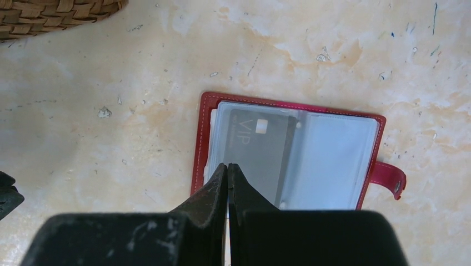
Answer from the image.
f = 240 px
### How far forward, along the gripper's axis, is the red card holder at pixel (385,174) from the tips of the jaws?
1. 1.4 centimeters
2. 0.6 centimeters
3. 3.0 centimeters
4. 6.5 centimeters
3

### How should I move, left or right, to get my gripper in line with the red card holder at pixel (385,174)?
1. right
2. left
1

